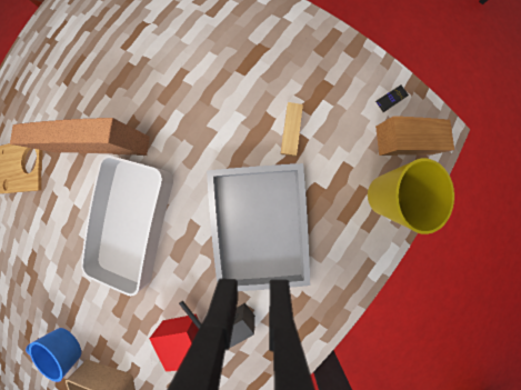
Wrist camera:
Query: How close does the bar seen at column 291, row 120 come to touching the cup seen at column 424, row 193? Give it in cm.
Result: 10.8
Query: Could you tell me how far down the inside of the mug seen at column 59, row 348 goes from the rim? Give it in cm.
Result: 7.1
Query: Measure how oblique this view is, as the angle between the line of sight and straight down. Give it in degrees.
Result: 0
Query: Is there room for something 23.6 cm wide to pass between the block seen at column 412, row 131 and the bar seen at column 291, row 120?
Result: No
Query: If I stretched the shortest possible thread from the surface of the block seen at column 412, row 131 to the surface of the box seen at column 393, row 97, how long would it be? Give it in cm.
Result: 2.0
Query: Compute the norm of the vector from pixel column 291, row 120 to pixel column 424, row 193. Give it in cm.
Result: 19.5
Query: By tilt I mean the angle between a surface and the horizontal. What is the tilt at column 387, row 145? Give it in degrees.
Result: 90
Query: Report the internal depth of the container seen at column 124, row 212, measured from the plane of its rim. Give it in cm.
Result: 4.2
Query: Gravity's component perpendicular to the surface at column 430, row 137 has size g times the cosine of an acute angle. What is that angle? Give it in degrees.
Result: 0
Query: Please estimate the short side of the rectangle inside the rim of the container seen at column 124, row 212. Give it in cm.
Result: 9.0
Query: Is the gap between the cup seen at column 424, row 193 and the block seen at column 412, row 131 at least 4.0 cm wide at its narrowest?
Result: No
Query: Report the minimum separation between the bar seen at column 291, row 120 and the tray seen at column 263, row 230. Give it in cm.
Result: 1.3
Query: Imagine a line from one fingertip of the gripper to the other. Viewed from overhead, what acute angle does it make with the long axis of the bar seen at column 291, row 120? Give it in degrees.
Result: 83
